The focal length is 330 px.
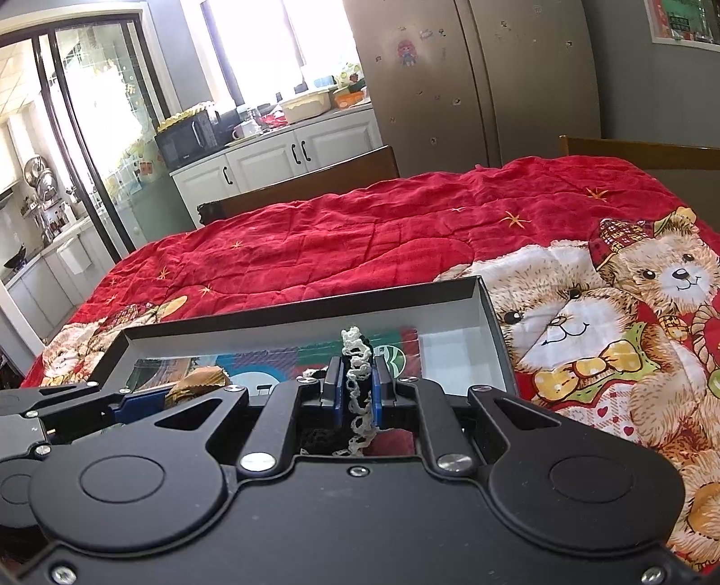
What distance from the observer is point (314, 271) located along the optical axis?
331mm

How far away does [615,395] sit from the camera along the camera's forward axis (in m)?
0.132

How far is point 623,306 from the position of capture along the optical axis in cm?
18.0

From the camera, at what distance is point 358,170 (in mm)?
634

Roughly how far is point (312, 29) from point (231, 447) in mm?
2221

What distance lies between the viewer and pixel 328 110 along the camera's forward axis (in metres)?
1.662

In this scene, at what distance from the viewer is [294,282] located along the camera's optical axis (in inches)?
12.78

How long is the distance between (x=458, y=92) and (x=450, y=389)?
1.188 meters

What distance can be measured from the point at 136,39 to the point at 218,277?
2462 mm

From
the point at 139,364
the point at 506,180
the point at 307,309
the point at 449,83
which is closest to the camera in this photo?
the point at 307,309

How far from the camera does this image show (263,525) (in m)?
0.040

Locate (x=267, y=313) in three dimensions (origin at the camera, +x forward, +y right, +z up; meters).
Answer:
(0.234, -0.065, -0.022)

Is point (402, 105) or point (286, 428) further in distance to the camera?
point (402, 105)

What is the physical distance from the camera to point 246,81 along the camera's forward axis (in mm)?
1869

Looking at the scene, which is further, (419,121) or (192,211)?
(192,211)

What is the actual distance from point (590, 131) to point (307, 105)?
1.374 meters

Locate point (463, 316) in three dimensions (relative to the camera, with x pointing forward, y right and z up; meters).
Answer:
(0.207, 0.068, -0.021)
